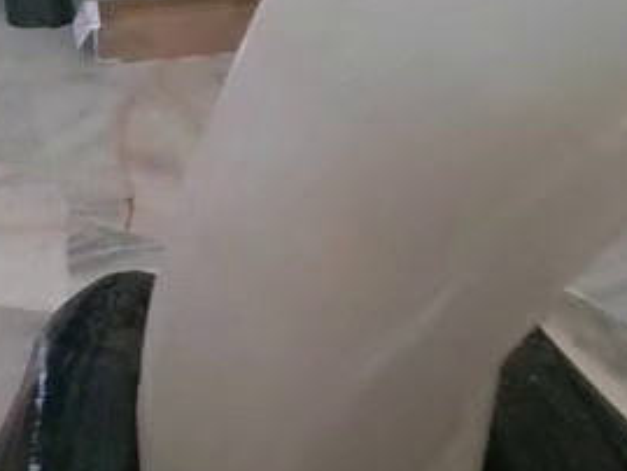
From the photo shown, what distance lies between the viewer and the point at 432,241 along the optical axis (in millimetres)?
71

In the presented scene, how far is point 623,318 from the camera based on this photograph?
109.5 centimetres

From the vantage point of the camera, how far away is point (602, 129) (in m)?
0.07

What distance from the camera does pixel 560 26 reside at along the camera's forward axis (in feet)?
0.21

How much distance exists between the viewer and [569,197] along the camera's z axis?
70mm

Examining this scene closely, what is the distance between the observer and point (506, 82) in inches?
2.62

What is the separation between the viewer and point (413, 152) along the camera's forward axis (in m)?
0.07

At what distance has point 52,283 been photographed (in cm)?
109.9
